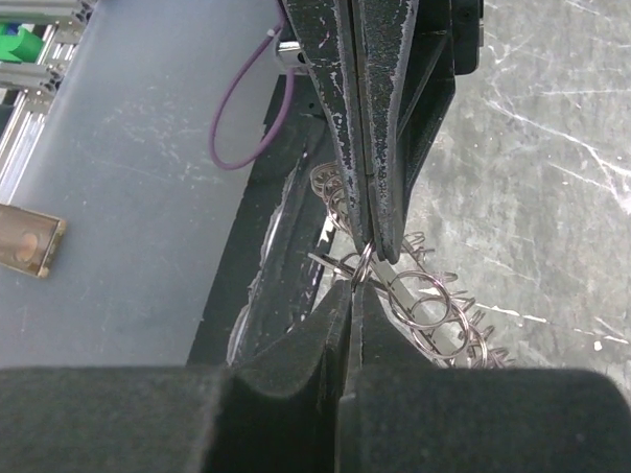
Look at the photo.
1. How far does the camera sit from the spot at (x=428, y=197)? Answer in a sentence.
Seen from the camera, the spot at (x=428, y=197) lies at a depth of 17.1 inches.
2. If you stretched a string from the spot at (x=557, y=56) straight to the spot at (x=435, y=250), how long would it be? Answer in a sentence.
A string stretched from the spot at (x=557, y=56) to the spot at (x=435, y=250) would measure 8.9 inches.
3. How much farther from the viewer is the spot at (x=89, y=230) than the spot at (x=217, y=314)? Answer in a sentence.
Relative to the camera, the spot at (x=89, y=230) is deeper than the spot at (x=217, y=314) by 4.6 inches.
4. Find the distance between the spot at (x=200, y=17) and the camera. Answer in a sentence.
Measured from the camera, the spot at (x=200, y=17) is 24.9 inches away.
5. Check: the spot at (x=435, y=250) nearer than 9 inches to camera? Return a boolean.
False
